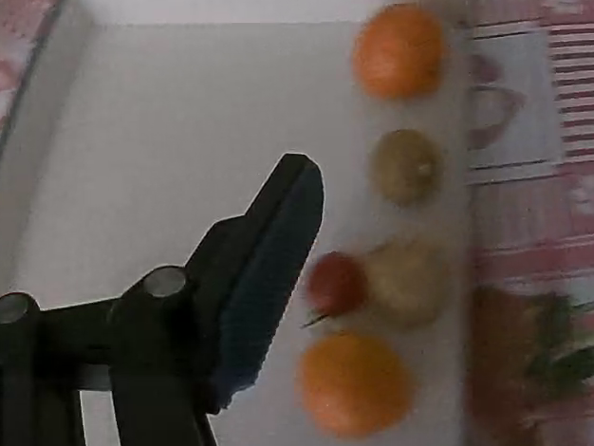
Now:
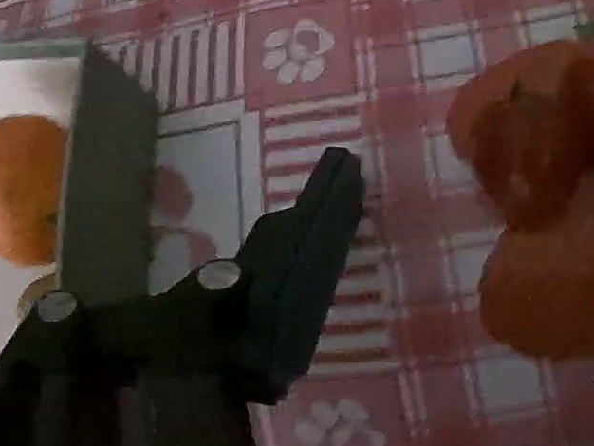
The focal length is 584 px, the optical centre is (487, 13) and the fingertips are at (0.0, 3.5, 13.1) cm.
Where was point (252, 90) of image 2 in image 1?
[537, 16]
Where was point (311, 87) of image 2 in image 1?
[574, 17]
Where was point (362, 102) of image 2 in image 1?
out of view
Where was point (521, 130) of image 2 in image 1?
out of view
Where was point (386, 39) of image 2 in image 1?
out of view
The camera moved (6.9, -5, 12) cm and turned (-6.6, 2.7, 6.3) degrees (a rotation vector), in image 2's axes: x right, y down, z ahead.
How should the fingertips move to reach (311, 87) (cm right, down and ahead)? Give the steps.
Same point in image 1: (574, 17)
Lens distortion: small
Without the rotation = (574, 17) rotated by (6.6, -2.7, -6.3) degrees = (543, -58)
Disparity in x = 543 - 311 = 232 px
Pixels from centre = 543 - 487 = 56 px
Depth = (focal length * move right - pixels from centre * move ahead) / disparity = (584 * 6.9 - 56 * 12) / 232 = (4029.6 - 672) / 232 = 3357.6 / 232 = 14.5 cm
Right of the camera = (x - centre x) * depth / focal length = (311 - 487) * 14.5 / 584 = -4.4 cm
Down from the camera = (y - centre y) * depth / focal length = (87 - 13) * 14.5 / 584 = 1.8 cm
From the fingertips = (right, down, depth) - fingertips = (-4.4, 1.8, 14.5) - (0.0, 3.5, 13.1) = (-4.4, -1.7, 1.4) cm
Would closing now pinch that exact spot? no
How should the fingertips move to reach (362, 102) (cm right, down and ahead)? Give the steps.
Same point in image 1: out of view, so can't triangulate
Estimated depth ≈ 13.6 cm
Right of the camera = (x - centre x) * depth / focal length = (362 - 487) * 13.6 / 584 = -2.9 cm
Down from the camera = (y - centre y) * depth / focal length = (102 - 13) * 13.6 / 584 = 2.1 cm
From the fingertips = (right, down, depth) - fingertips = (-2.9, 2.1, 13.6) - (0.0, 3.5, 13.1) = (-2.9, -1.4, 0.5) cm
Would closing now pinch that exact spot? maybe
